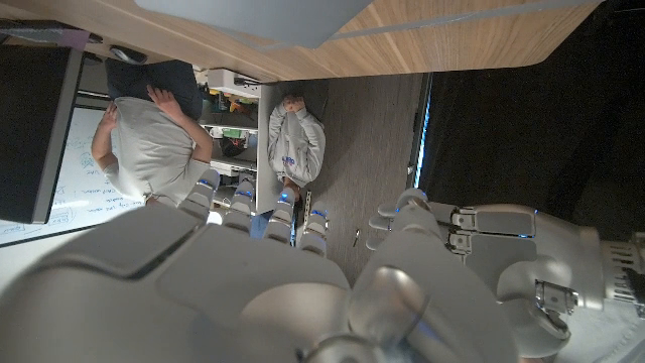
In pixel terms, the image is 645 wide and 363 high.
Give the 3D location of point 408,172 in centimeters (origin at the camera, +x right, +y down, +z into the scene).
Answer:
(58.7, -8.4, 144.6)

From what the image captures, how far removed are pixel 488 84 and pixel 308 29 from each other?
133.2cm

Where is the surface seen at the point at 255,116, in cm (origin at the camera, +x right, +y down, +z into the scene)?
(-54.0, -56.2, 192.2)

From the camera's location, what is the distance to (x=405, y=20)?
29.2 cm

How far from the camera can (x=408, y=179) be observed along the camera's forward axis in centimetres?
145.4

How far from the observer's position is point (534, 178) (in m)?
1.141

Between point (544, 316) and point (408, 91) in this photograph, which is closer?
point (544, 316)

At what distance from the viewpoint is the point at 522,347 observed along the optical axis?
0.618 feet

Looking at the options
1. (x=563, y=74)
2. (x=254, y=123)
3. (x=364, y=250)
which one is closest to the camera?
(x=563, y=74)

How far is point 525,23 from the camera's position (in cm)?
27.2

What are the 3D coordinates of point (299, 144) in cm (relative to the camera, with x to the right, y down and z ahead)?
(-12.6, -26.9, 153.4)

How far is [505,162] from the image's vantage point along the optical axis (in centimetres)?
119.7

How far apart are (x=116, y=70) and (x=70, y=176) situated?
0.854m

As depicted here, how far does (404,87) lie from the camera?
55.57 inches

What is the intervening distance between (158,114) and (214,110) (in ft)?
3.255

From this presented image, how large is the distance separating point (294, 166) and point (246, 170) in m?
0.525

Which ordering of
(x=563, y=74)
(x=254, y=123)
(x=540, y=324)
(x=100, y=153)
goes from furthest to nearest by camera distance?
(x=254, y=123) > (x=100, y=153) > (x=563, y=74) > (x=540, y=324)

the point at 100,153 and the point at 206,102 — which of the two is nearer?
the point at 100,153

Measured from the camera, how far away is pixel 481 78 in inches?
47.66

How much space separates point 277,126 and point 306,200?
609mm

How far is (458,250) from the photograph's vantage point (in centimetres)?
23.8

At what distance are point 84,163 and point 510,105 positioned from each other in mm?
2590

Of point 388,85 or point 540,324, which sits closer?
point 540,324
